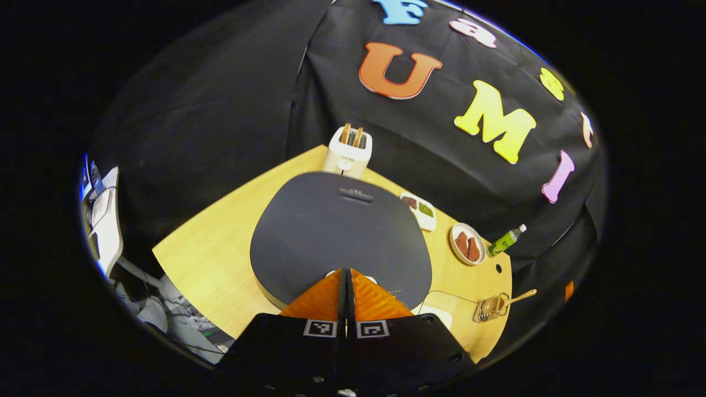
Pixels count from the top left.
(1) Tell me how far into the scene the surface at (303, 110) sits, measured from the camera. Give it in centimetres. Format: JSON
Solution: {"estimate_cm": 66.5}
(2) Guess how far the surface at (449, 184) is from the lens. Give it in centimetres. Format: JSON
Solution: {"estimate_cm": 65.7}
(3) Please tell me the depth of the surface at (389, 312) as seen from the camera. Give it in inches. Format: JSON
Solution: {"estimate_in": 3.3}
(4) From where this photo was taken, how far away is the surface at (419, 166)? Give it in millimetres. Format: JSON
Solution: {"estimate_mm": 662}
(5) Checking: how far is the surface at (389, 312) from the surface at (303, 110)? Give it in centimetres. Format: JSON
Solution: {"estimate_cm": 83.2}
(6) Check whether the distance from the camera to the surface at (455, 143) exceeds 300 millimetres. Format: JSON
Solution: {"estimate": true}
